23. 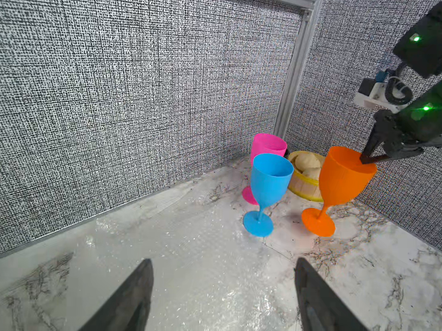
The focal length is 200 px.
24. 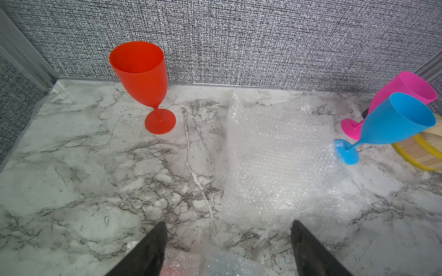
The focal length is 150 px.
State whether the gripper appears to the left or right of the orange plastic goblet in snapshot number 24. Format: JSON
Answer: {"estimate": "right"}
